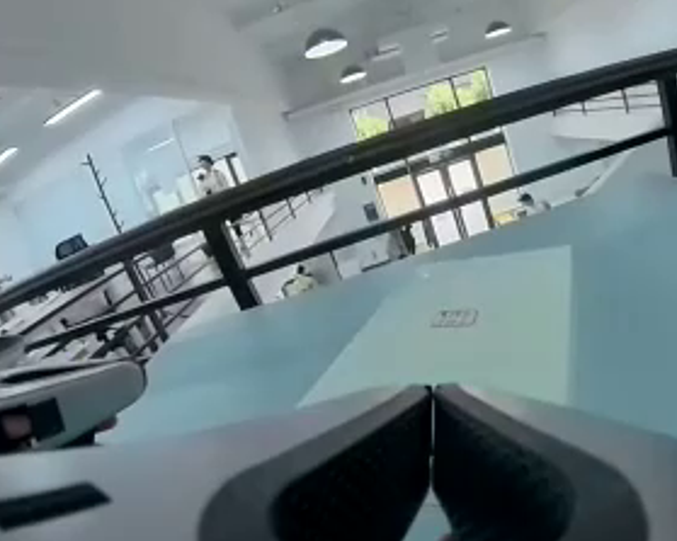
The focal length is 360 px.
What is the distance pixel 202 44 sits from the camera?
13.930 feet

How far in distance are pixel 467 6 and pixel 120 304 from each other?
6.815 metres

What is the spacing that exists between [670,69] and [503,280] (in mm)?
962

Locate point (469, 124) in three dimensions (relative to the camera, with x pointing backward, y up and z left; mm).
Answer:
(-827, 366, -322)

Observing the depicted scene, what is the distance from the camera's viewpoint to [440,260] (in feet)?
2.326

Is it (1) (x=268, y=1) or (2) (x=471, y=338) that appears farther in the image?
(1) (x=268, y=1)

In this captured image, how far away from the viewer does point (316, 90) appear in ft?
21.397

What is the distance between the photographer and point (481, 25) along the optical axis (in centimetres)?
541.8

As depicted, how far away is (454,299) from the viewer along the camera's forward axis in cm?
42.2

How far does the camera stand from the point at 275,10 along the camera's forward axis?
4.738 meters

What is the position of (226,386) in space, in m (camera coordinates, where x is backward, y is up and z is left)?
(-0.592, -0.185, 0.179)

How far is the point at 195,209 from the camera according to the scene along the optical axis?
102.0cm

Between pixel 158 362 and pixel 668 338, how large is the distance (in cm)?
87.8

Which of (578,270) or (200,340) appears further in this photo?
(200,340)

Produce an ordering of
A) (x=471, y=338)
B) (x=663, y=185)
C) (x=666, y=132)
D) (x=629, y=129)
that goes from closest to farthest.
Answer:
(x=471, y=338), (x=663, y=185), (x=666, y=132), (x=629, y=129)

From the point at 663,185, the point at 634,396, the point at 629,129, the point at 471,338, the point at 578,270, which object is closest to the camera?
the point at 634,396

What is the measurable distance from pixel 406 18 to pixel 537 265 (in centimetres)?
683.9

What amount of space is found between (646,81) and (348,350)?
1.080 metres

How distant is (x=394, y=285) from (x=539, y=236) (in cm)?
29.7

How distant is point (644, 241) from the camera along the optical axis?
1.407ft

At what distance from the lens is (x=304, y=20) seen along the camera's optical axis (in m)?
5.312

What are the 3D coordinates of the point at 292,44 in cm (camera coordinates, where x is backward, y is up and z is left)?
(-600.8, 404.6, 101.8)

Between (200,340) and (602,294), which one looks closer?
(602,294)
